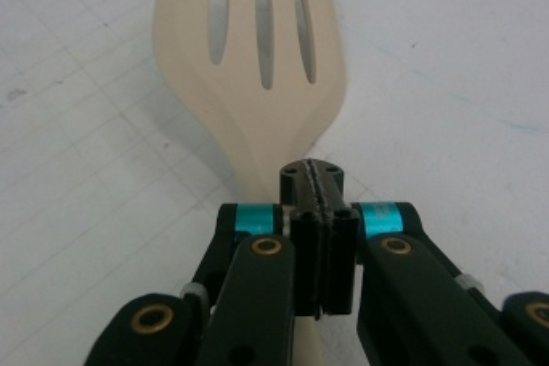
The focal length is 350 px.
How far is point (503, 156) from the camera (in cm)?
13.0
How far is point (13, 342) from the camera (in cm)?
11.0
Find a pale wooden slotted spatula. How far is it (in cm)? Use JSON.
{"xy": [267, 122], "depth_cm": 10.9}
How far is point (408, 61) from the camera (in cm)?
15.6
